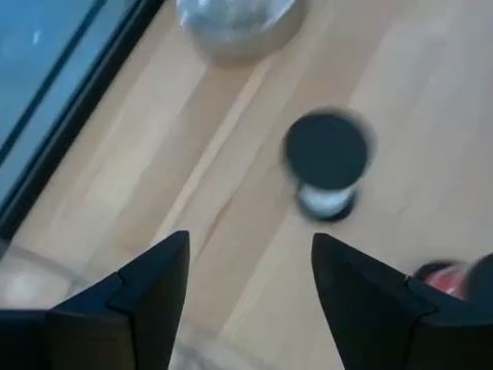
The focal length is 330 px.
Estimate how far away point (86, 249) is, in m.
0.320
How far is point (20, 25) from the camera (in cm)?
165.7
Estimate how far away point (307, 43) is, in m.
0.313
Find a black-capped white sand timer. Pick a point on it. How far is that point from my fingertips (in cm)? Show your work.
Where the fingertips would meet: at (249, 246), depth ≈ 11.0 cm
Black-capped white sand timer: at (327, 163), depth ≈ 17.4 cm
Ahead = object depth - fingertip depth = 17.4 - 11.0 = 6.4 cm
Right of the fingertips ≈ 4.7 cm
Down from the fingertips ≈ -3.2 cm
Distance = sqrt(ahead^2 + right^2 + down^2) = sqrt(6.4^2 + 4.7^2 + (-3.2)^2) = 8.6 cm
